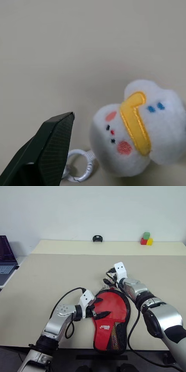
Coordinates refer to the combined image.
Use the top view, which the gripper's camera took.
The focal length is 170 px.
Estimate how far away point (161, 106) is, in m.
0.09
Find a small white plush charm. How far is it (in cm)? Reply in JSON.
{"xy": [140, 126], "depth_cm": 9.0}
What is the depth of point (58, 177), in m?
0.07
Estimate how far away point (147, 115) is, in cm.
9.1
